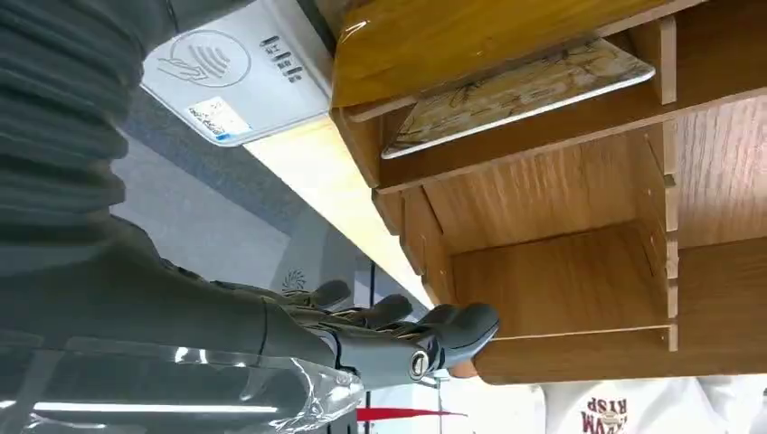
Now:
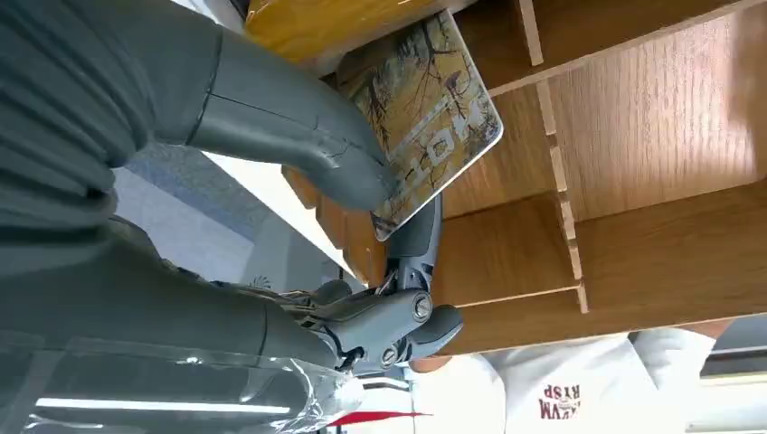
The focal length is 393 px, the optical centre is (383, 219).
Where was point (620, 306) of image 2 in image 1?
[715, 347]
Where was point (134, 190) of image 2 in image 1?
[176, 183]
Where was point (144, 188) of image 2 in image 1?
[186, 181]
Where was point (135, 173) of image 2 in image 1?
[178, 166]
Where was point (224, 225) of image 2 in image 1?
[261, 218]
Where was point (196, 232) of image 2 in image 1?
[234, 225]
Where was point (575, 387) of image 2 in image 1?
[622, 401]
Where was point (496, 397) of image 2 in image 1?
[535, 407]
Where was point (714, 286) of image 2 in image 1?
out of view
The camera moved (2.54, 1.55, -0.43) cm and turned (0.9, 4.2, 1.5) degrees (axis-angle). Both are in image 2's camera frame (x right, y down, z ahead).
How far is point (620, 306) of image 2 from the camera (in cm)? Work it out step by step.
Same point in image 1: (715, 347)
Lens distortion: small
With the camera's turn undone = (715, 347) rotated by (-0.9, -4.2, -1.5) degrees = (673, 338)
Parallax in x = 673 − 620 = 53 px
Pixels from centre = 673 − 383 = 290 px
Depth = (focal length × move right − pixels from centre × move ahead) ÷ parallax = (393 × 2.54 − 290 × (-0.43)) ÷ 53 = (998.22 − (-124.7)) ÷ 53 = 1122.92 ÷ 53 = 21.2 cm
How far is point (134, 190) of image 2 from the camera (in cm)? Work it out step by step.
Same point in image 1: (176, 183)
Lens distortion: small
With the camera's turn undone = (176, 183) rotated by (-0.9, -4.2, -1.5) degrees = (137, 194)
Parallax in y = 194 − 190 = 4 px, too small to triangulate
Depth by eye ≈ 172.7 cm
